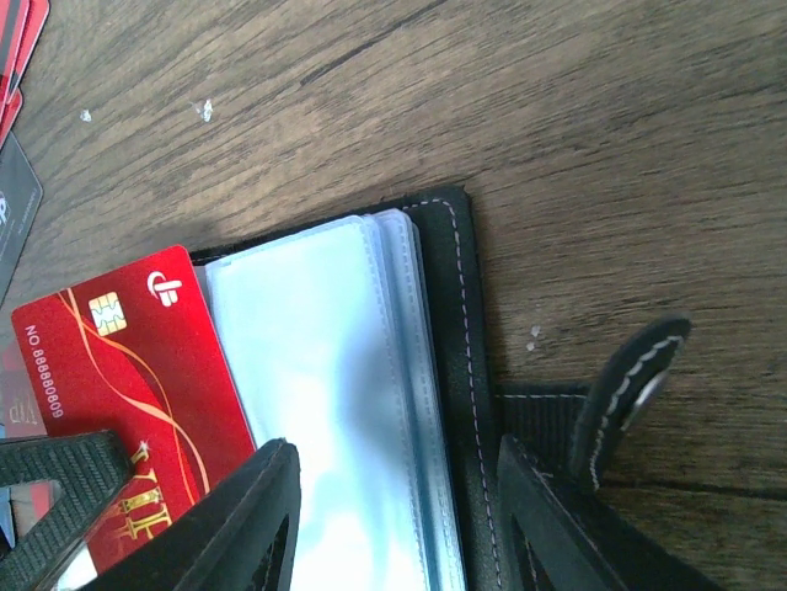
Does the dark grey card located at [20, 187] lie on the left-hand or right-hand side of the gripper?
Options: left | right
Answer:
left
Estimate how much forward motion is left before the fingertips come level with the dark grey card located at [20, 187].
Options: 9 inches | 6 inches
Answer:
6 inches
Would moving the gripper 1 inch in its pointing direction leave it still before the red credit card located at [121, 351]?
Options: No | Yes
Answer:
Yes
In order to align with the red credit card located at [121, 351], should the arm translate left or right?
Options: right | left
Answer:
left
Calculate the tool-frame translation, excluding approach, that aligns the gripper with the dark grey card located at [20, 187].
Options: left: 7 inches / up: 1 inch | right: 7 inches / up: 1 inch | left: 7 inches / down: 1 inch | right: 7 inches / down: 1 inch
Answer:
left: 7 inches / up: 1 inch
